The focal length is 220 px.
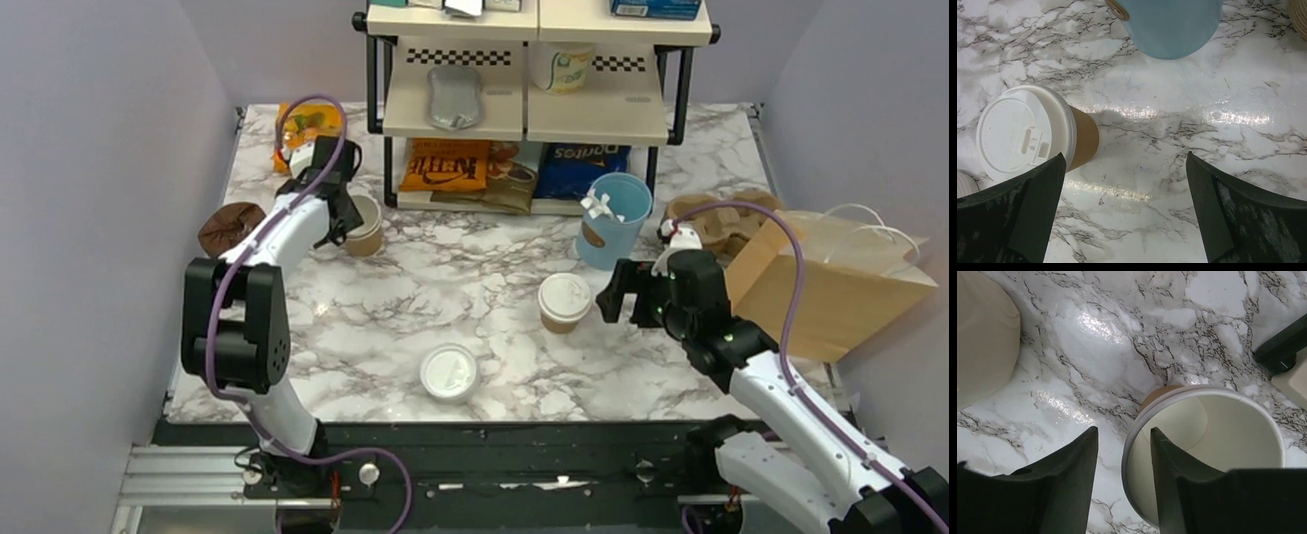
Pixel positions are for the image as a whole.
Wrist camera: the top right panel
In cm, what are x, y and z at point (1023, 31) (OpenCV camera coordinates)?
(-15.1, -13.9, 29.2)

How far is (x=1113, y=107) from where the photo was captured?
0.830 feet

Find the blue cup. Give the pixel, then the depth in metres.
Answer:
[1170, 22], 0.168 metres

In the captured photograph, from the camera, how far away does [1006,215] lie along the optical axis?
0.081 metres

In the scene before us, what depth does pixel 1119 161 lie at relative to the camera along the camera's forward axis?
0.249 metres

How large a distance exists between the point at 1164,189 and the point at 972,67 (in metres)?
0.328

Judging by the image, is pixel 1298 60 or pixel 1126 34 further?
pixel 1126 34

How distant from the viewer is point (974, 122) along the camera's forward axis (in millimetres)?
312

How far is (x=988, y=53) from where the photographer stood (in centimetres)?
30.9

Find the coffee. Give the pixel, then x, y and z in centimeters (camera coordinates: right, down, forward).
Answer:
(1025, 134), at (-8.4, 0.1, 16.5)

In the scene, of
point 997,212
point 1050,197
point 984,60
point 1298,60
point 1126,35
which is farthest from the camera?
point 984,60

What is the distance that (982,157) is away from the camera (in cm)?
17.6

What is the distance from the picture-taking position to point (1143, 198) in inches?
9.45

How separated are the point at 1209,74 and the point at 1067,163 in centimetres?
16.7

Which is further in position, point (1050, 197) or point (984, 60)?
point (984, 60)

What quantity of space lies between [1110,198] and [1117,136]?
0.073 m

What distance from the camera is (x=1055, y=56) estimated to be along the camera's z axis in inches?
10.92

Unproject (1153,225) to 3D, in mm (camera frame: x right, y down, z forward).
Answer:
(22, 103, 236)

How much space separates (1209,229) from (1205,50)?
186mm
